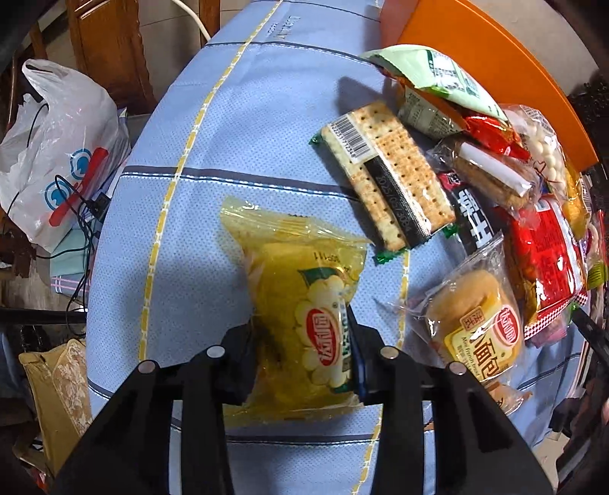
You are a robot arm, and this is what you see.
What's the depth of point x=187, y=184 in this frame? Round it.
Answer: approx. 13 centimetres
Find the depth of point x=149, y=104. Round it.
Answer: approx. 36 centimetres
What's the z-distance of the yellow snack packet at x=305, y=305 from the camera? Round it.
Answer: approx. 8 centimetres
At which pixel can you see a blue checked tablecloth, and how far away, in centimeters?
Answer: x=190, y=213, 13 centimetres
